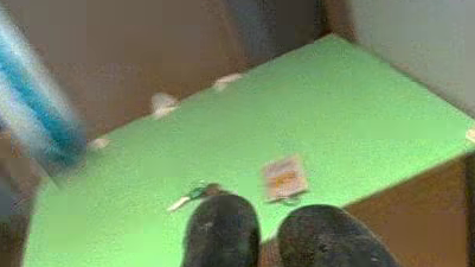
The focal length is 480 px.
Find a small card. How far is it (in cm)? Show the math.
Pixel: (284, 175)
Edges: (265, 184), (304, 174)
Size in the image = sqrt((304 - 265)^2 + (184 - 174)^2) = 40 px
Real size ≈ 5.0 cm
Distance = focal length * real size / size in the image = 480 * 5.0 / 40 = 60.0 cm
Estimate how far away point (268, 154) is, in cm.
65.1
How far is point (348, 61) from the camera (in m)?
0.791
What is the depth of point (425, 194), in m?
0.566
